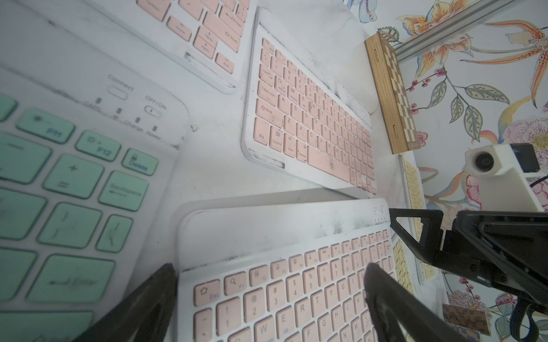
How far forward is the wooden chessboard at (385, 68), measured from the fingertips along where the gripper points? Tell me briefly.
Approx. 37.5cm.
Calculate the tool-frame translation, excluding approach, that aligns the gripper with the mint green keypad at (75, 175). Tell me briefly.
Move 8.0cm left and 5.0cm up.
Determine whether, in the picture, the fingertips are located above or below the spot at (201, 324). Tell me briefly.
In the picture, the fingertips are above the spot at (201, 324).
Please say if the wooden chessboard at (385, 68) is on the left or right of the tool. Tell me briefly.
Right, as far as I can tell.
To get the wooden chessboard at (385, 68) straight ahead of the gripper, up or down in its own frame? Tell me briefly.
It's up.
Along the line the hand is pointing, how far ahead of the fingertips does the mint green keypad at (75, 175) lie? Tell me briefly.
About 0.5cm, forward only.
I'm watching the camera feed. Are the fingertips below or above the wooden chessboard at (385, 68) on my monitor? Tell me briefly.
The fingertips appear below the wooden chessboard at (385, 68) in the picture.
